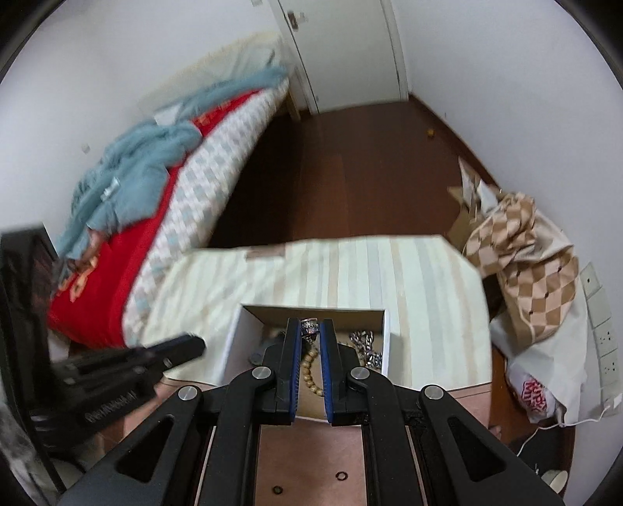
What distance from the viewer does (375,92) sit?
171.3 centimetres

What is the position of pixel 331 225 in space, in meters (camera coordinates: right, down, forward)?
(0.098, -0.169, 1.051)

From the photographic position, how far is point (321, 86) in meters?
1.706

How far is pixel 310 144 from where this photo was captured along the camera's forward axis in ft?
5.107

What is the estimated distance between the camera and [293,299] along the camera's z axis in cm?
35.6

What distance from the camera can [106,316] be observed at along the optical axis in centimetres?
38.8

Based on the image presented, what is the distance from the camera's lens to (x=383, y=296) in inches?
12.56

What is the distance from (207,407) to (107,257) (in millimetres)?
746

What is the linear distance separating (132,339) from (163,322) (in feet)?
0.330

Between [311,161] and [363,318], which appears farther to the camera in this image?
[311,161]

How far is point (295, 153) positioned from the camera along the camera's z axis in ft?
5.011

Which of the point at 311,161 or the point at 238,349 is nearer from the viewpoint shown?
the point at 238,349

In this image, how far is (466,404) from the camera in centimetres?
20.5

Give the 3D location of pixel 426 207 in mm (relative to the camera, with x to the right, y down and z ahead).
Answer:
(525, -254, 968)

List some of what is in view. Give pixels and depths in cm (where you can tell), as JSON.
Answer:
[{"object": "small cardboard box", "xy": [384, 316], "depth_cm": 24.0}, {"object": "white door", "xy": [350, 46]}, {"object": "wooden bead bracelet", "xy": [308, 369]}, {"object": "striped cloth-covered table", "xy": [419, 280], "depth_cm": 31.1}, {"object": "silver pendant", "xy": [309, 325]}]

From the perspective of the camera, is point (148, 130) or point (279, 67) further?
point (279, 67)

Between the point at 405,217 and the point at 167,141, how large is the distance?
1.043 m

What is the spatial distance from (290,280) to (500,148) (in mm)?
1068
